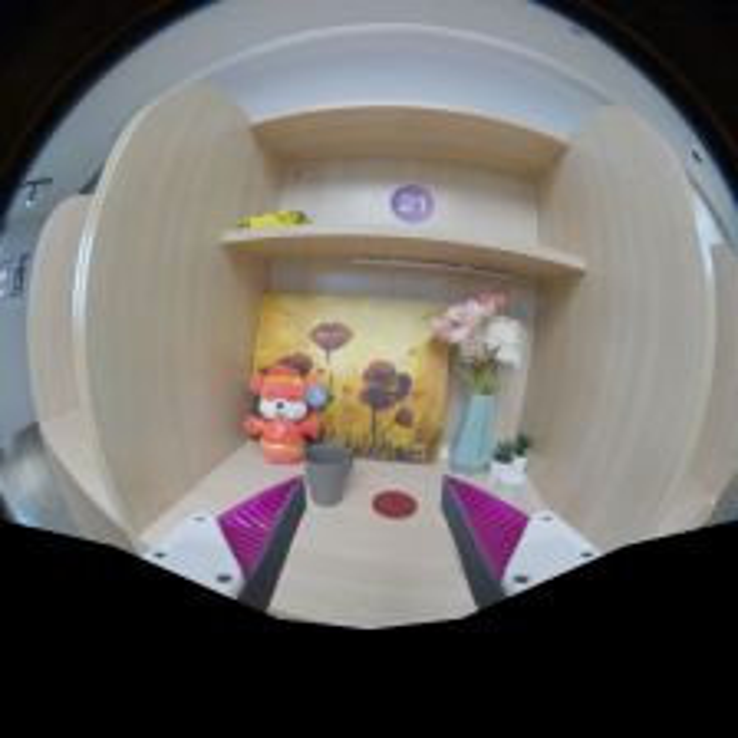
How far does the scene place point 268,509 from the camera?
0.381 feet

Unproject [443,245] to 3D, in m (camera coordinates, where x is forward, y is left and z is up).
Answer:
(0.489, -0.136, 0.227)

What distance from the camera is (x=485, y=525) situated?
3.99 inches

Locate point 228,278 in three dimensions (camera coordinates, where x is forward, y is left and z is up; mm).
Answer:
(564, 313, 199)

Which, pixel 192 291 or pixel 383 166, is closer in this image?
pixel 192 291

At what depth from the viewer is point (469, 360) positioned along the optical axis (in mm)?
613

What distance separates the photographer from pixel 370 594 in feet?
1.002

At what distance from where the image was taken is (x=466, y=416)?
2.039 ft

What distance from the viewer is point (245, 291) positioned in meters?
0.646

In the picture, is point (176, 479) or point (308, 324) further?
point (308, 324)

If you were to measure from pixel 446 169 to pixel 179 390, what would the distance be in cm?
84.1

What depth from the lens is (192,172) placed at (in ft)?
1.131

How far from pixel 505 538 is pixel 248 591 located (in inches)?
3.69

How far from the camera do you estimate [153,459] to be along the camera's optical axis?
0.370 metres

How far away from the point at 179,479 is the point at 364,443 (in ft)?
1.442

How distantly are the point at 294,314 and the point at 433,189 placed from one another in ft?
1.663

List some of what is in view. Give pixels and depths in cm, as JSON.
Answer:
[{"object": "small grey cup", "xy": [331, 476], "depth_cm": 47.7}, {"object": "shelf", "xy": [397, 242], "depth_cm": 51.4}, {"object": "dark red round coaster", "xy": [397, 505], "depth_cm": 52.0}, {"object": "round purple label", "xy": [413, 205], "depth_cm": 67.3}, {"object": "yellow ground", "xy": [357, 357], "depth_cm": 70.1}, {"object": "pale wooden tabletop", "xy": [357, 561], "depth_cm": 37.1}]

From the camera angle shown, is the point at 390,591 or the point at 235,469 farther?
the point at 235,469
